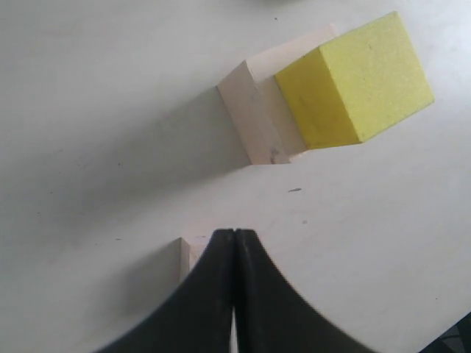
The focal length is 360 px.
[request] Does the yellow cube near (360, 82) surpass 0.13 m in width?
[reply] no
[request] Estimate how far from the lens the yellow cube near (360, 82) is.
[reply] 8.1 in
